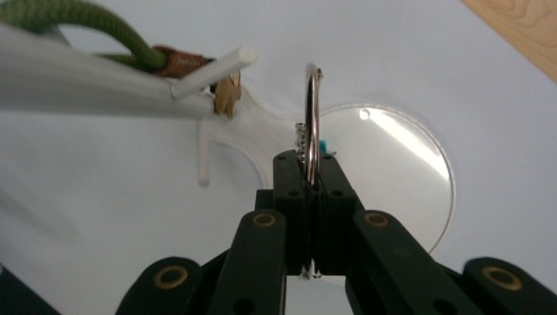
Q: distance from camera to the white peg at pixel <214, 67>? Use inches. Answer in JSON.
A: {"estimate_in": 4.4}
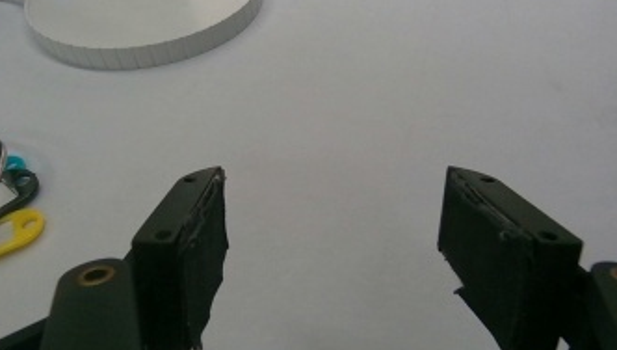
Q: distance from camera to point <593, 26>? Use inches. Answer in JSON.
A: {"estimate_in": 10.9}
